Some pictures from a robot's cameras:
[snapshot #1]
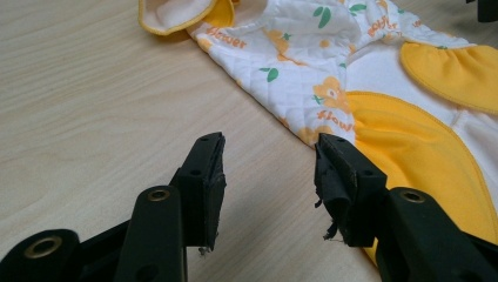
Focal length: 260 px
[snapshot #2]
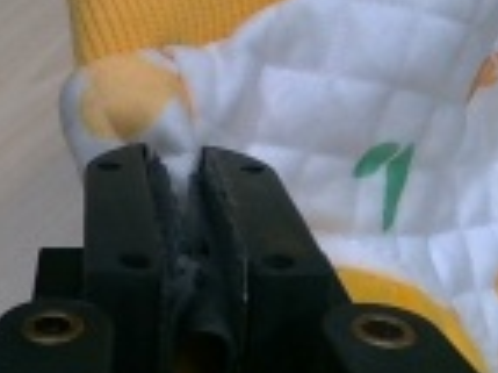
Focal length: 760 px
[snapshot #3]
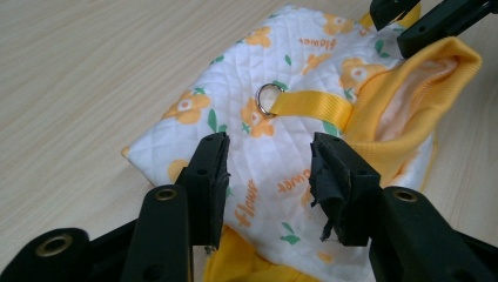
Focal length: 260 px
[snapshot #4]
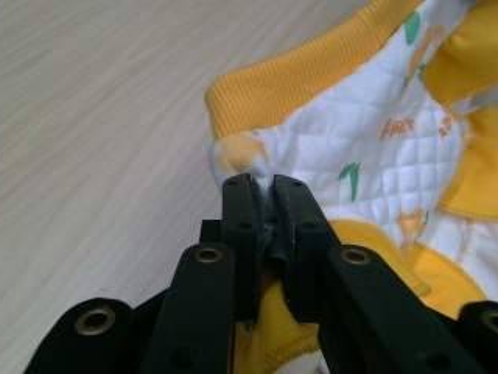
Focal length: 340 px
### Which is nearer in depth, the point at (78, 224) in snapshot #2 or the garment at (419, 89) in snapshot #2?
the garment at (419, 89) in snapshot #2

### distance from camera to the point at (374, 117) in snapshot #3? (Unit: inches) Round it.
~5 in

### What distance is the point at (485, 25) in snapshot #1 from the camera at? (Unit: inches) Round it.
~10 in

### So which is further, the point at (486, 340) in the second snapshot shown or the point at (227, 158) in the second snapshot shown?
the point at (486, 340) in the second snapshot shown

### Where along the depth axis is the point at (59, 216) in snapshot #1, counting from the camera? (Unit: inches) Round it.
~4 in

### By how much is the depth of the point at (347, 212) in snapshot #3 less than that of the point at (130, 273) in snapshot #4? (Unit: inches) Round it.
4 in

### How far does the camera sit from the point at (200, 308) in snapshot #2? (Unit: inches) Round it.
~4 in

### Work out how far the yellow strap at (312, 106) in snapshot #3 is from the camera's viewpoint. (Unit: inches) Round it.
~6 in

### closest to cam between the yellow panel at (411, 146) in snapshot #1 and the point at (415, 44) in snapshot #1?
the yellow panel at (411, 146) in snapshot #1

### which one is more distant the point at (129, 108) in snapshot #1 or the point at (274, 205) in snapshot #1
the point at (129, 108) in snapshot #1

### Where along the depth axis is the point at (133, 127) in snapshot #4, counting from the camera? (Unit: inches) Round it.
~9 in

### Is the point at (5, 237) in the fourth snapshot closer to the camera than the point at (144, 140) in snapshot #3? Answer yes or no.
no

